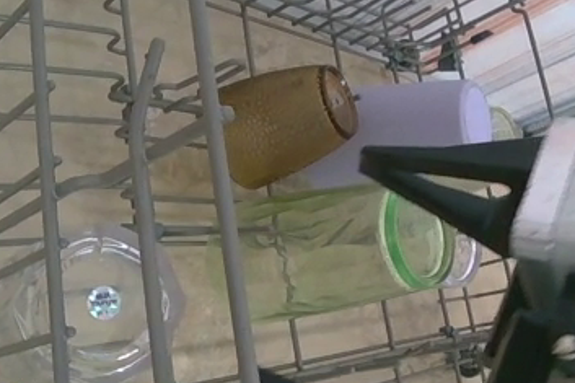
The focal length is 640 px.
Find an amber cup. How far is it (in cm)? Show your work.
Location: (284, 124)
Edge pixels: (281, 71), (299, 170)
Apparent size = √((299 − 281)² + (170 − 71)²) = 101 px
Physical size ≈ 6.4 cm
Distance = focal length × physical size ÷ apparent size = 640 × 6.4 ÷ 101 = 40.6 cm
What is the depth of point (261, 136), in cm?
39.7
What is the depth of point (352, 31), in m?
0.663
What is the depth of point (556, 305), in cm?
14.4
